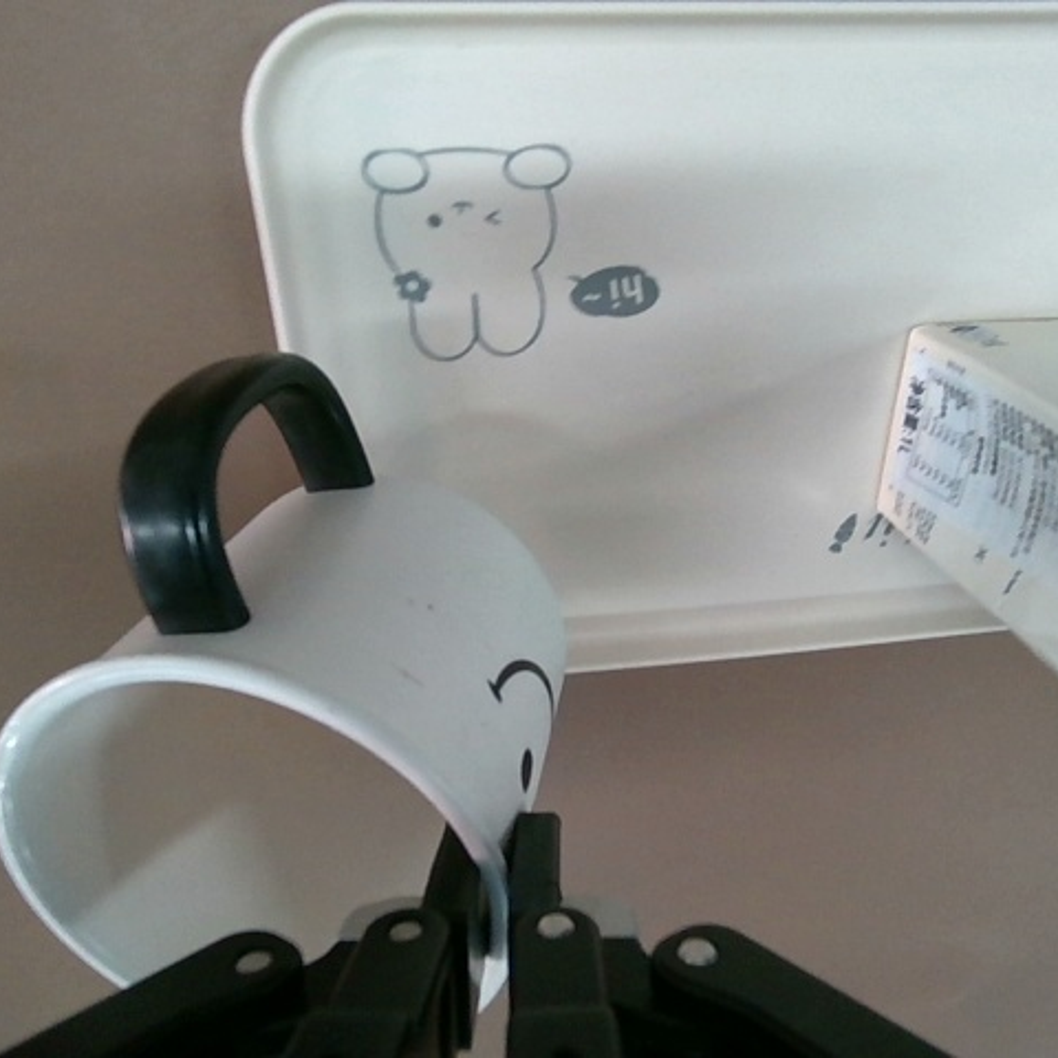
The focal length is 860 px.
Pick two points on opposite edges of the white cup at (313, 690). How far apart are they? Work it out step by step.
Physical size ~ 7.8 cm
Edge pixels: (109, 651), (547, 735)
Apparent size = sqrt((547 - 109)**2 + (735 - 651)**2) = 446 px
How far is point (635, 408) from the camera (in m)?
0.29
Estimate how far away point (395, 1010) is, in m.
0.10
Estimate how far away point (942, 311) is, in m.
0.28
